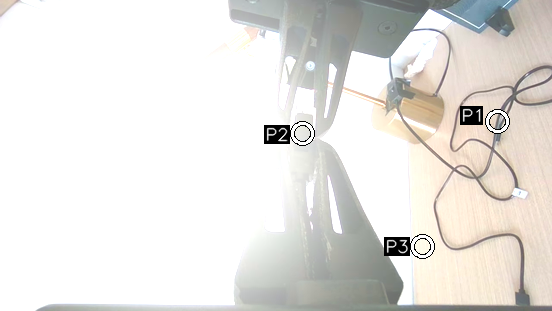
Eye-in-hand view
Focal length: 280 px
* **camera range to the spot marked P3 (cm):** 53.8
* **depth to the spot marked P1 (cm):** 45.9
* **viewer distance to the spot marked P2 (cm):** 12.9
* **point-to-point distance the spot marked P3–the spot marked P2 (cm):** 52.4
